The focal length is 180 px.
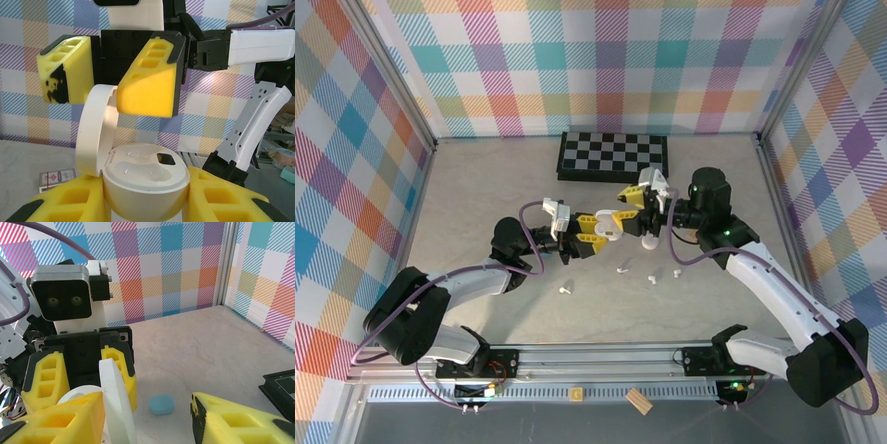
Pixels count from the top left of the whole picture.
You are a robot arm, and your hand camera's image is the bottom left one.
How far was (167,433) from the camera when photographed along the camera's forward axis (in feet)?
1.256

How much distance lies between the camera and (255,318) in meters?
0.699

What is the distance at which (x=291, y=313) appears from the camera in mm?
559

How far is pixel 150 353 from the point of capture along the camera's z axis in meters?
0.597

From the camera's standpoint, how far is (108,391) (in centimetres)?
8.7

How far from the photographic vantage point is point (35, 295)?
13.5 centimetres

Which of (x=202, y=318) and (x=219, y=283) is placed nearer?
(x=202, y=318)

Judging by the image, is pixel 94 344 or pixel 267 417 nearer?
pixel 267 417

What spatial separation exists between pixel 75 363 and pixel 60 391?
0.170ft

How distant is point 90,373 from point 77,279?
9.7 cm

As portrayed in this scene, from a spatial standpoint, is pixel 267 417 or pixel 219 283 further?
pixel 219 283

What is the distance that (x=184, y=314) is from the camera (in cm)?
78.9

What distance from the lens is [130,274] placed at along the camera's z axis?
70.8 centimetres

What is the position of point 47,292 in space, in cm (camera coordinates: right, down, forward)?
(-7.4, -3.1, 13.5)

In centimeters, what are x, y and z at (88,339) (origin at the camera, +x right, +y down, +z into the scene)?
(-5.4, 0.6, 17.5)

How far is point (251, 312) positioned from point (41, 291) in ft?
2.520

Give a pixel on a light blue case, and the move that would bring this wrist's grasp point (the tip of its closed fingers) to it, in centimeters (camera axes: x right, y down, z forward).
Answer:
(161, 404), offset (3.6, 12.7, 32.1)

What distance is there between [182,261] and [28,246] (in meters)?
0.548
